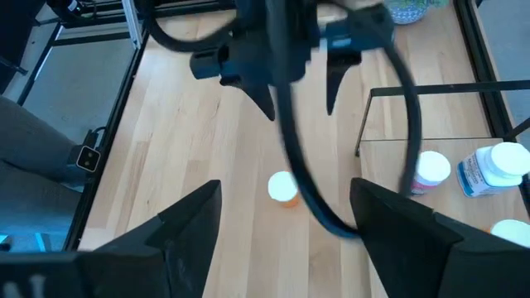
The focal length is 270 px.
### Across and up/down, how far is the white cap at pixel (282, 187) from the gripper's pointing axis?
right by 1.7cm and down by 13.8cm

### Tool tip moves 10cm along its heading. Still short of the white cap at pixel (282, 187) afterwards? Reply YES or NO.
YES

